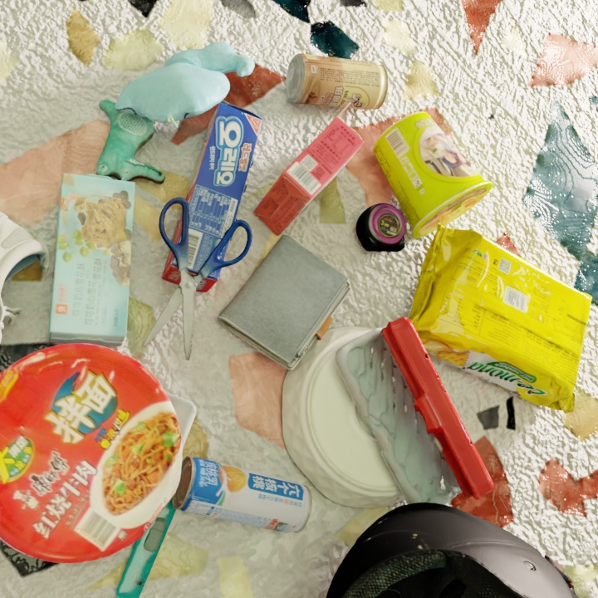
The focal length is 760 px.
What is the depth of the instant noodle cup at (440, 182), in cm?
92.5
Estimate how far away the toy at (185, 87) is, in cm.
84.5
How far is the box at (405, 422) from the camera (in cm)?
80.6
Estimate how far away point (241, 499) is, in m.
0.74
